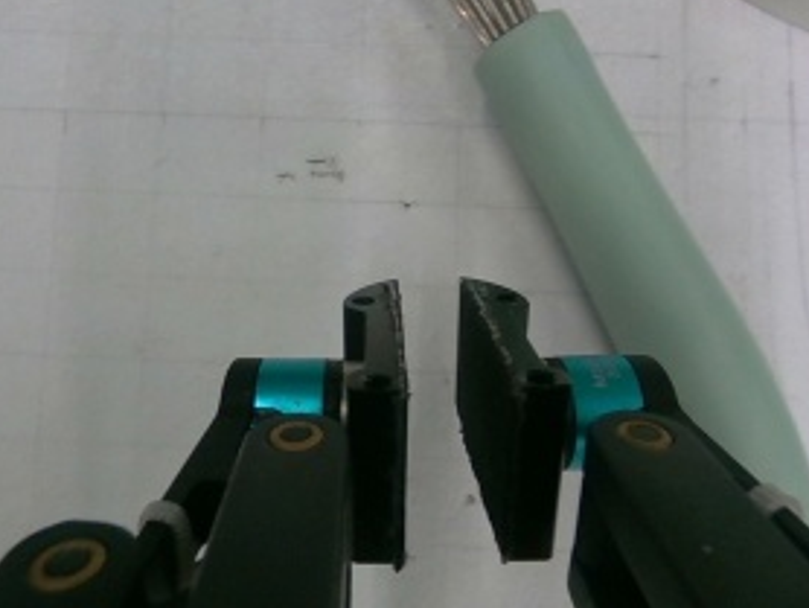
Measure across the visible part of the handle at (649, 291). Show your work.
Physical size: about 2.7 cm
Edge pixels: (597, 322), (705, 259)
Apparent size = sqrt((705 - 597)^2 + (322 - 259)^2) = 125 px
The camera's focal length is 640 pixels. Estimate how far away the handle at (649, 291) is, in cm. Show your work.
Depth = focal length * physical size / apparent size = 640 * 2.7 / 125 = 13.8 cm
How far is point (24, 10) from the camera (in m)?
0.154
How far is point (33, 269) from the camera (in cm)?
14.9
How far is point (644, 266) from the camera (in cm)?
13.6
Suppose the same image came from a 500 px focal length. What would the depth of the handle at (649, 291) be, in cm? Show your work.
Depth = focal length * physical size / apparent size = 500 * 2.7 / 125 = 10.8 cm
